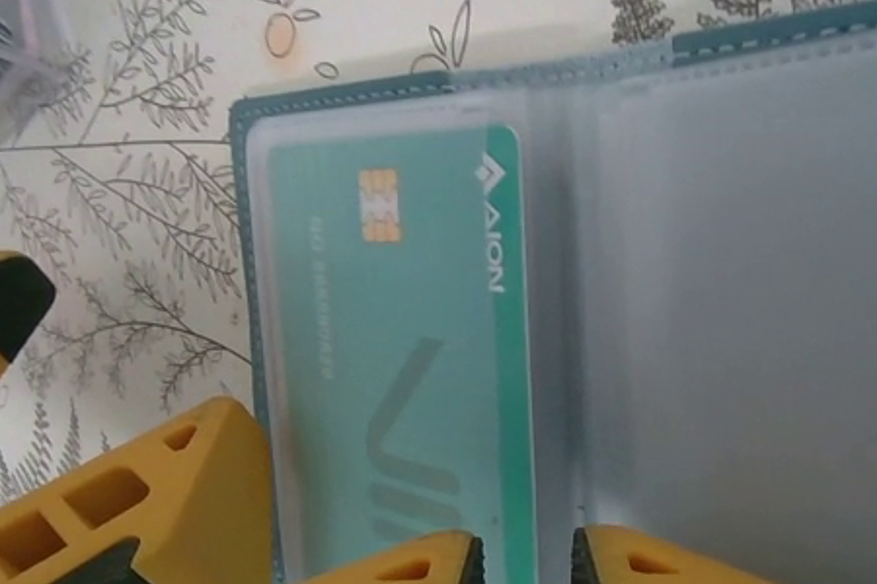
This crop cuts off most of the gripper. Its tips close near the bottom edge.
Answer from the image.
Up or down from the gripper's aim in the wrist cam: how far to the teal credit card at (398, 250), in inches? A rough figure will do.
up: 1 inch
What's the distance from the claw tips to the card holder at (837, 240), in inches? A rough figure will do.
2 inches
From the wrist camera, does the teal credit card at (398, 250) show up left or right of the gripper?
left
